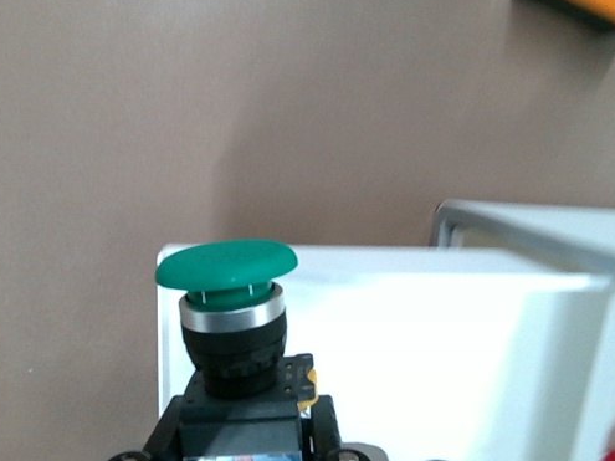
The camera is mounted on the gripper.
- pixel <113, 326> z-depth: 31.0 cm
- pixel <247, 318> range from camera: 12.5 cm
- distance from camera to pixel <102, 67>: 27.3 cm
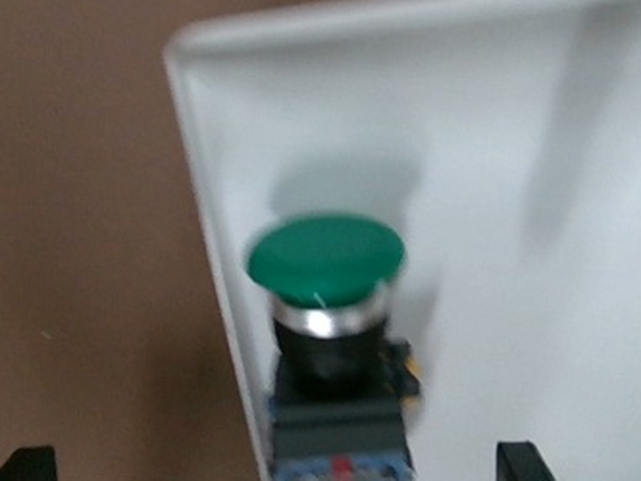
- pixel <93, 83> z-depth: 26.3 cm
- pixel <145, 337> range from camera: 29.9 cm
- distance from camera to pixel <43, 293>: 29.1 cm
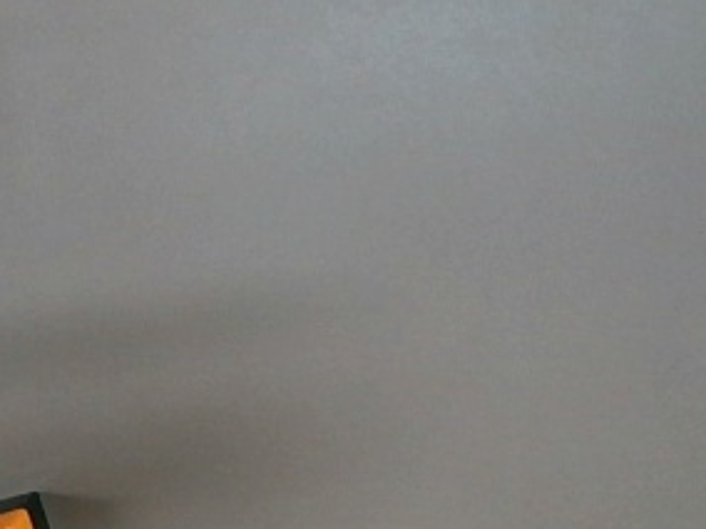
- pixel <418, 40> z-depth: 60.6 cm
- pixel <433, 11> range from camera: 60.4 cm
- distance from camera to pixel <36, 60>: 58.9 cm
